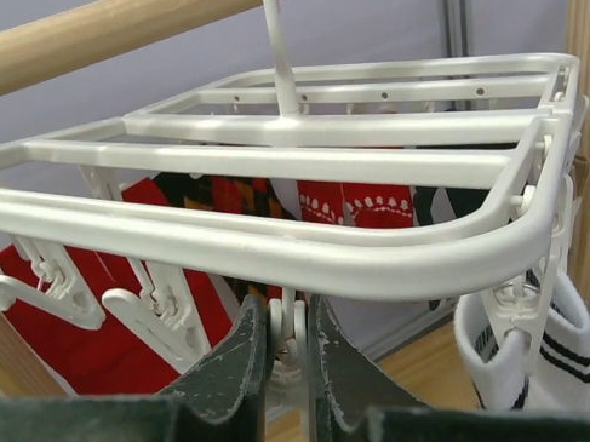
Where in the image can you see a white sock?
(566, 385)

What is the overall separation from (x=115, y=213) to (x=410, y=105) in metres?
0.270

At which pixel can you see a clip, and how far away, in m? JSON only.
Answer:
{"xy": [290, 308], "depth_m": 0.128}

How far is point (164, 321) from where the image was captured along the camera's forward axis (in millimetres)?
185

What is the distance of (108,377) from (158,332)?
225 millimetres

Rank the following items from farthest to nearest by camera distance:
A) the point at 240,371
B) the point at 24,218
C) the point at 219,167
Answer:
the point at 219,167 > the point at 24,218 > the point at 240,371

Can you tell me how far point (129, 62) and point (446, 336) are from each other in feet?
1.778

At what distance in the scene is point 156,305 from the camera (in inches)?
7.29

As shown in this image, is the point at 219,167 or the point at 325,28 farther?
the point at 325,28

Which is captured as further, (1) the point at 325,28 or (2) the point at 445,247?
(1) the point at 325,28

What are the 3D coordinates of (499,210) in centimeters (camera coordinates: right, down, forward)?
(5.6, -0.3, 12.8)

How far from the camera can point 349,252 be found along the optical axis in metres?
0.111

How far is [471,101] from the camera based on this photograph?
1.087 ft

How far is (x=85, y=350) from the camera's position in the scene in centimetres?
35.0

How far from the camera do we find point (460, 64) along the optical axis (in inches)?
13.52

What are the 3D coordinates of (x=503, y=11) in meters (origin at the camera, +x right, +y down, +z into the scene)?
(0.252, -0.253, 0.574)

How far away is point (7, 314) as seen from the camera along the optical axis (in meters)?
0.301

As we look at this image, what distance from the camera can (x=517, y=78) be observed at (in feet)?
1.000

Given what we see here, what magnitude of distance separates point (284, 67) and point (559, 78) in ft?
0.557

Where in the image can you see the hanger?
(282, 256)
